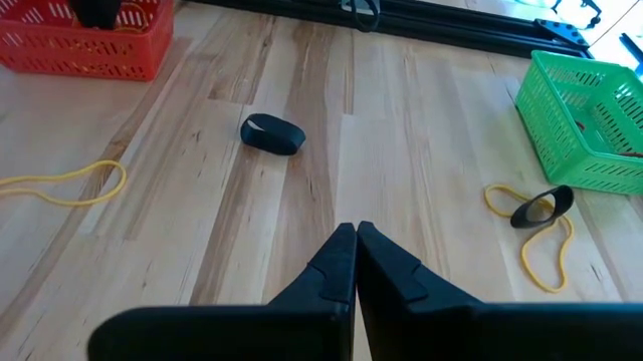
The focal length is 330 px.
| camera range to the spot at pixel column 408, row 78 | 38.2 cm |
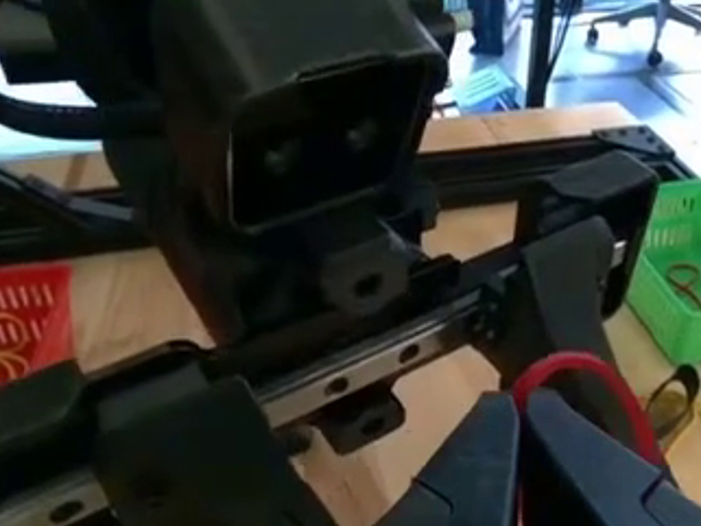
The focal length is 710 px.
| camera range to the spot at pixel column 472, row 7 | 328.9 cm |
